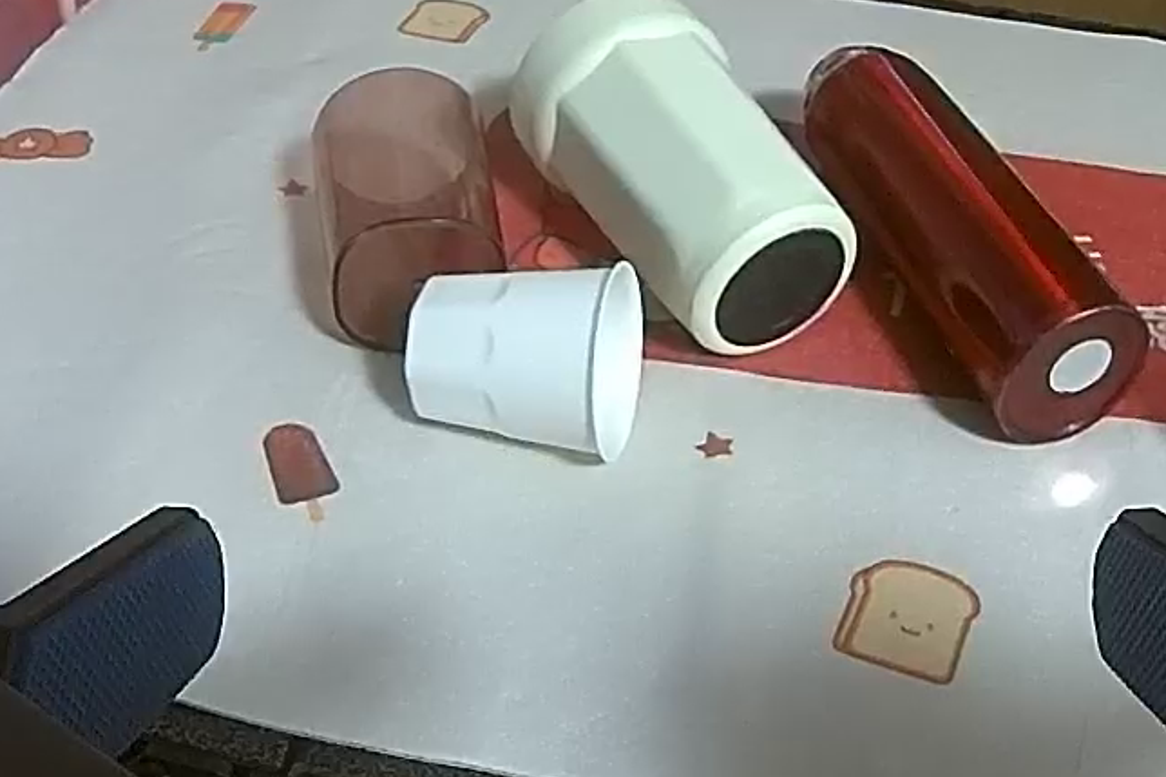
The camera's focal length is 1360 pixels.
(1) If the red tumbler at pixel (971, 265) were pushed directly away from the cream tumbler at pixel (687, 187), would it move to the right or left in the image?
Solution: right
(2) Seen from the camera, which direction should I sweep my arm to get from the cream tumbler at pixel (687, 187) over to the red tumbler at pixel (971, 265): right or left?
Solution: right
